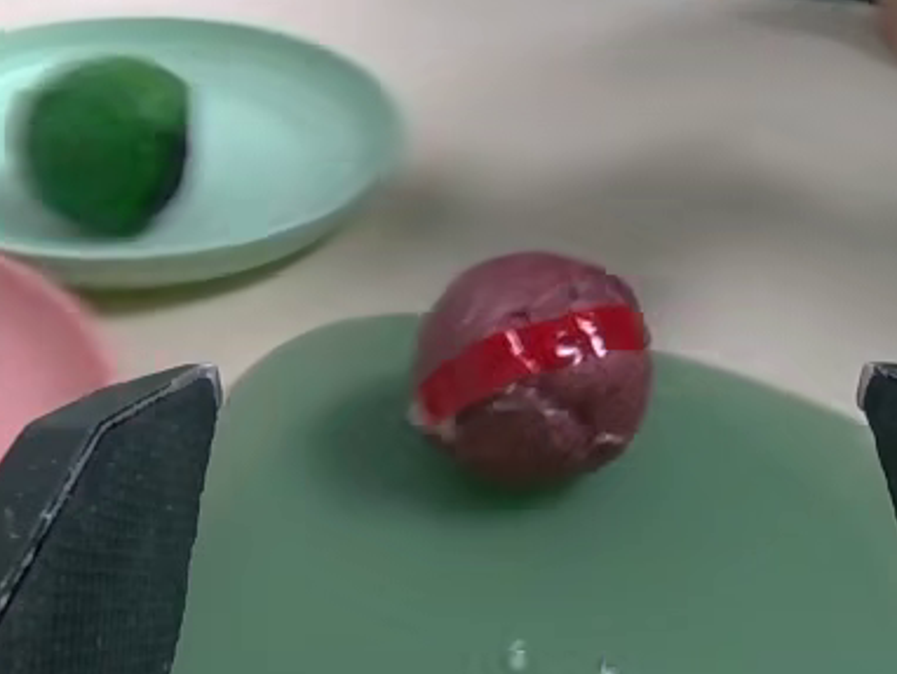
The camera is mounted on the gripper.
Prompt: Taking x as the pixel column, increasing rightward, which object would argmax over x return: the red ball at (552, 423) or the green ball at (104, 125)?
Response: The red ball.

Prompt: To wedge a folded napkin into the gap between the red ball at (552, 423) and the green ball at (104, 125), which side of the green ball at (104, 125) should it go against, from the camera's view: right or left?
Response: Right.

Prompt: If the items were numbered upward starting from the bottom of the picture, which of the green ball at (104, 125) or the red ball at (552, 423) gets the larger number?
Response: The green ball.

